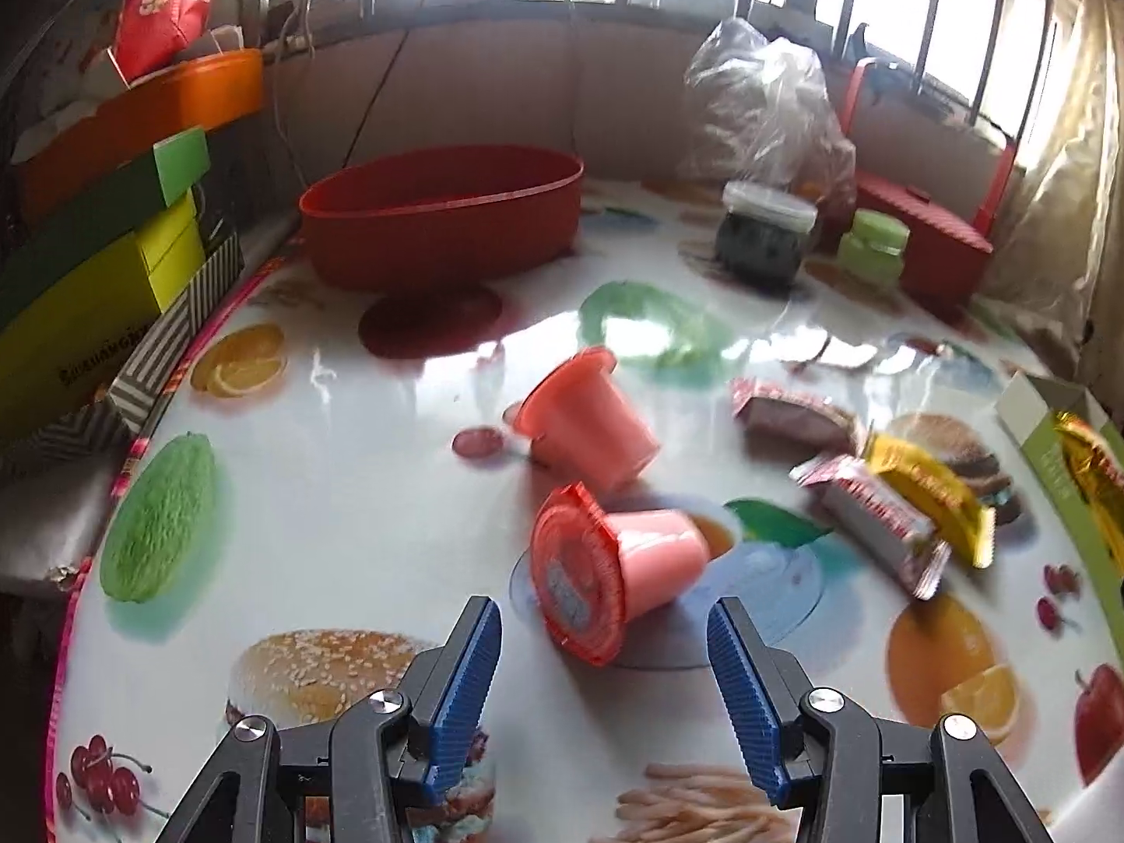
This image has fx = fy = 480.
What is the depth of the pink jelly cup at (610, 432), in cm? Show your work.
Actual span: about 4.6 cm
Edges: (546, 377), (646, 464)
Span in the image = sqrt((646 - 546)^2 + (464 - 377)^2) = 133 px
Depth = focal length * actual span / span in the image = 480 * 4.6 / 133 = 16.6 cm
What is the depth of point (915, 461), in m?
0.179
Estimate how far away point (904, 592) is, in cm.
15.9
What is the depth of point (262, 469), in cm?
16.8
